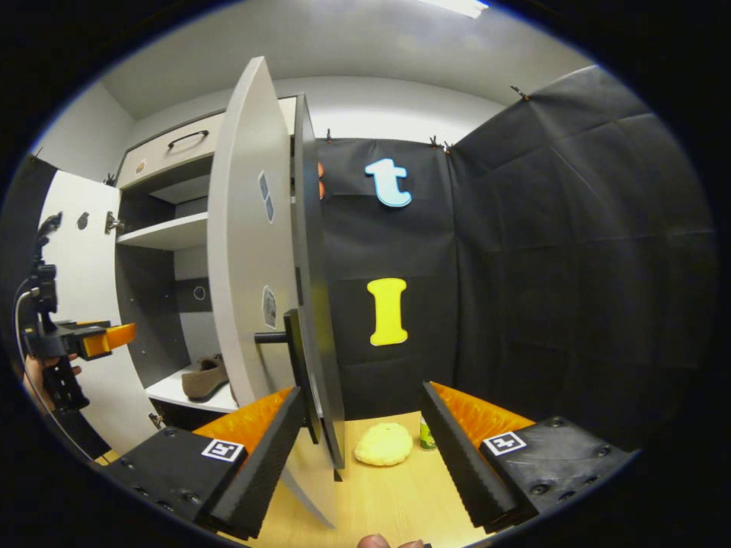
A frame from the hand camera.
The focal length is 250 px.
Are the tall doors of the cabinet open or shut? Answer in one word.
Open
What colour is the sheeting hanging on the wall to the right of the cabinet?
The sheeting is black.
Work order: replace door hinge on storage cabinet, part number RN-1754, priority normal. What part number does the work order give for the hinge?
The part number given is RN-1754.
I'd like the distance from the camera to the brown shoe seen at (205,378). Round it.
17 inches.
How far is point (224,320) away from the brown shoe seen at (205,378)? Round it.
19 inches.
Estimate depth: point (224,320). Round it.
5 inches.
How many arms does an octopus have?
An octopus has eight arms.
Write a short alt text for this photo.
A fisheye view past two gripper jaws shows a cabinet beside black sheeting with large cut-out letters on it.
